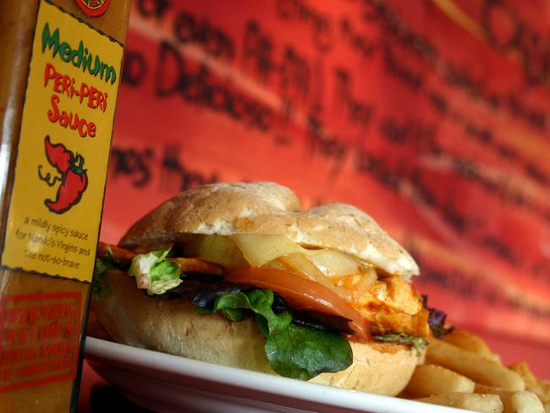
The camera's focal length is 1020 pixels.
The breadth of the french fry at (473, 366) is about 11 mm.
Measured end to end, the golden bread crust is approximately 106 mm.
In the depth comparison of the french fry at (473, 366) and the golden bread crust, the closer one is the golden bread crust.
The physical length of the burger bun bottom comes to roughly 119 mm.
